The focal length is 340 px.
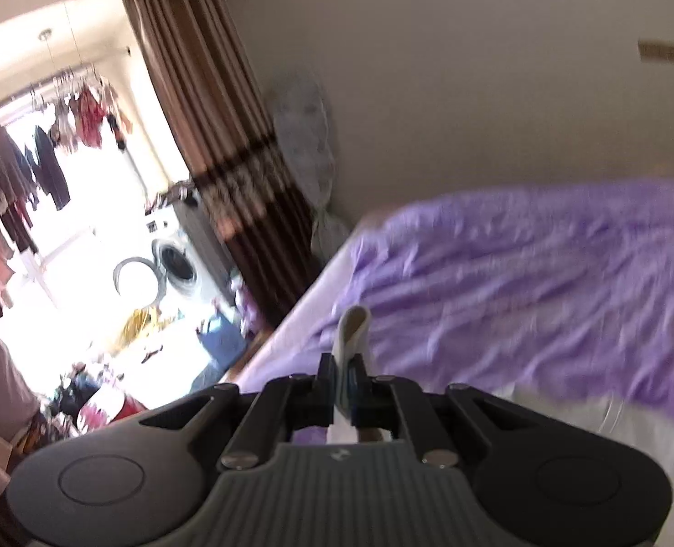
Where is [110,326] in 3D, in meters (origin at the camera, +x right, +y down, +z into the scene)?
(-1.872, 0.425, 2.351)

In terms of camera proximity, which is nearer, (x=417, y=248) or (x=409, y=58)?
(x=417, y=248)

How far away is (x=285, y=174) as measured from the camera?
1.775 meters

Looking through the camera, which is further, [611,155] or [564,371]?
[611,155]

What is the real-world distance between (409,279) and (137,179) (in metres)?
2.431

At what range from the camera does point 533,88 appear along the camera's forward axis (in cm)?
118.8

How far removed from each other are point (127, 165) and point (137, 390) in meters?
1.661

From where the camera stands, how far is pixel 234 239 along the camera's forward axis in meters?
1.507

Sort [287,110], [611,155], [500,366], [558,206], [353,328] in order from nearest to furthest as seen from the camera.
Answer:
[353,328]
[500,366]
[558,206]
[611,155]
[287,110]

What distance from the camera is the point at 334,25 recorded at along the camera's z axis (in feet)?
4.618

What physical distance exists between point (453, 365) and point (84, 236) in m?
2.708

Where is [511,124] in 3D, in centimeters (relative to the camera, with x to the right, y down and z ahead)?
(81.1, -70.3, 133.3)

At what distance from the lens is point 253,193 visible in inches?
60.21

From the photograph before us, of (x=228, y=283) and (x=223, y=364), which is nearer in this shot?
(x=223, y=364)

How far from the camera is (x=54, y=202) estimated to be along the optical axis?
1608 millimetres

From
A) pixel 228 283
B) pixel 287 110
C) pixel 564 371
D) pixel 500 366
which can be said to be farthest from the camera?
pixel 228 283

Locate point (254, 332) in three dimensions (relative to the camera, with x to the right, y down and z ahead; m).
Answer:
(-0.455, 0.321, 1.822)

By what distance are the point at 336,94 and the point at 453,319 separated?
1.507 m

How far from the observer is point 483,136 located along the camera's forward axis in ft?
4.719

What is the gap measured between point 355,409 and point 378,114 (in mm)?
1762

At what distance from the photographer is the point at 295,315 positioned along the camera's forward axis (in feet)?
3.153

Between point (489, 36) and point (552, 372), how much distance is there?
1.464 metres

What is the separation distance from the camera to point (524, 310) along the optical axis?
0.538m
